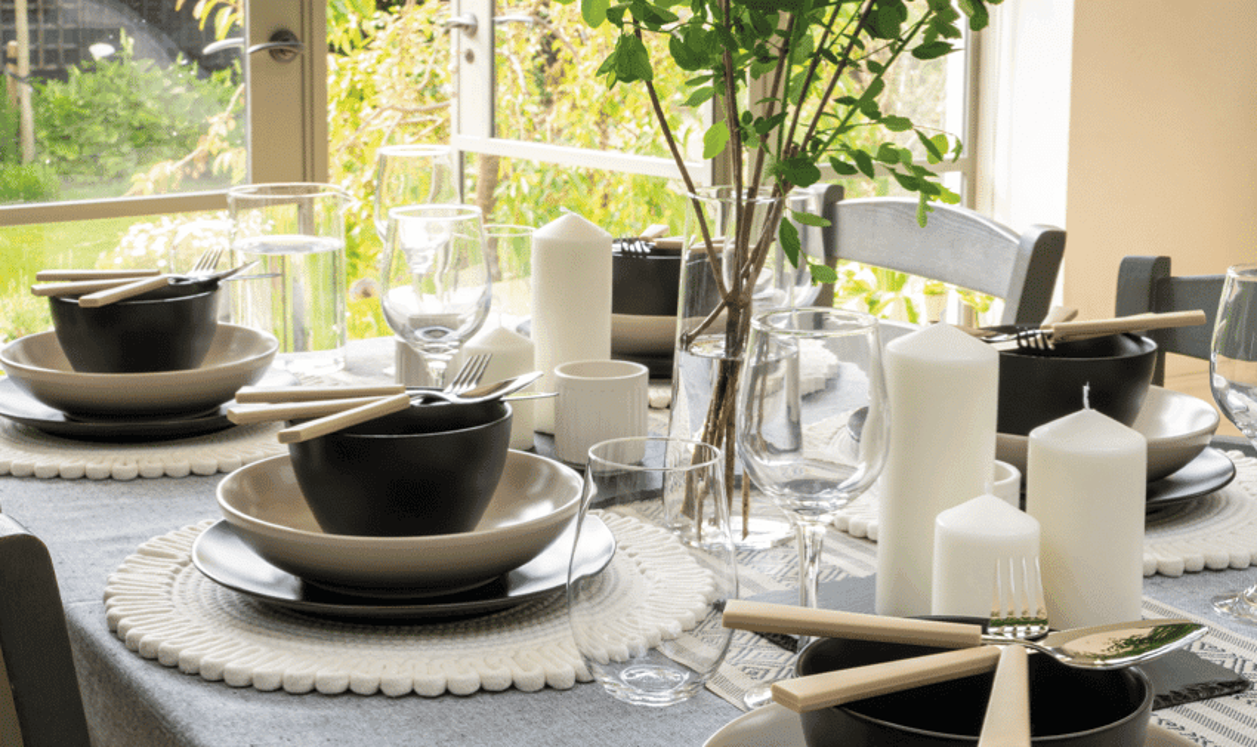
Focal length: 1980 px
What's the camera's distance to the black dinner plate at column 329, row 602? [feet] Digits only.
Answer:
4.0
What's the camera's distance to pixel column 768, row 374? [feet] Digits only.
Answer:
3.7
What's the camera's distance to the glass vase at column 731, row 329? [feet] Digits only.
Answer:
4.6
